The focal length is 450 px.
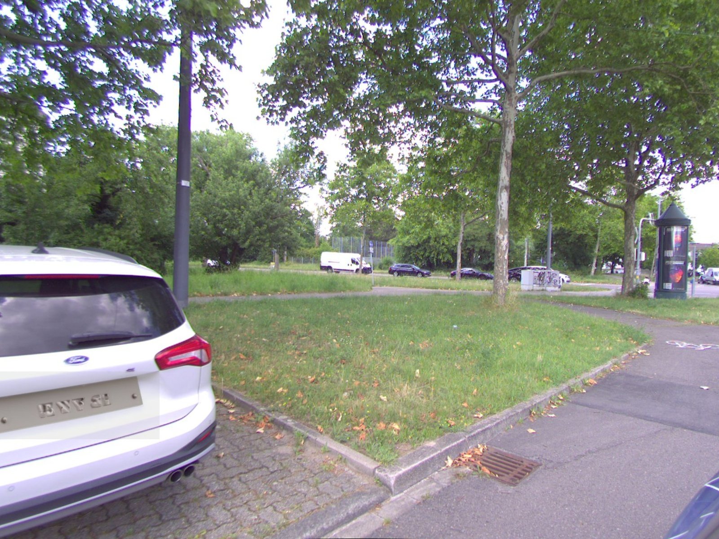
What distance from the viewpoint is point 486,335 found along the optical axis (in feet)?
24.6

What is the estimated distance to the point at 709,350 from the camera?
7.94 m

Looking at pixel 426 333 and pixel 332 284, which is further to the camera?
pixel 332 284

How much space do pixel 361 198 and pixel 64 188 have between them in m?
30.3

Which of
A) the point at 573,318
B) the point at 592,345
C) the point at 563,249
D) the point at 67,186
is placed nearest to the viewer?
the point at 592,345

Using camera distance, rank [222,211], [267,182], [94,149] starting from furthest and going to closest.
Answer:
[267,182], [222,211], [94,149]

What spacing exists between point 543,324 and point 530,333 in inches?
50.4

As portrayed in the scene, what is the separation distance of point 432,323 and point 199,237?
60.3 ft

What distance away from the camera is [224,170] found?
86.6ft

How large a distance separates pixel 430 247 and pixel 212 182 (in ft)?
140

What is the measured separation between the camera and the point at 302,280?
19.3 meters

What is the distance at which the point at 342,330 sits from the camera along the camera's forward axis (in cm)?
787

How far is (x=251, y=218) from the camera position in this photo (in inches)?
943

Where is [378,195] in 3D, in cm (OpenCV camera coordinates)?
(182, -688, 4308)

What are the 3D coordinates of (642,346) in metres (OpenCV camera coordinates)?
(5.16, 1.35, 8.12)

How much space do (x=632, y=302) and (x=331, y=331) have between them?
1463cm

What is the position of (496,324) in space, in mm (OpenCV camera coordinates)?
(2769, 1063, 9028)

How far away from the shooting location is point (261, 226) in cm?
2533

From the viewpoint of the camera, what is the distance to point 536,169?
1919cm

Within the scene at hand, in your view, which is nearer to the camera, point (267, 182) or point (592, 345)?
point (592, 345)

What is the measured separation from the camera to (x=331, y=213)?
4373cm

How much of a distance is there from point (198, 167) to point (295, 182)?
20.4ft

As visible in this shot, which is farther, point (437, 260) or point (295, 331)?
point (437, 260)
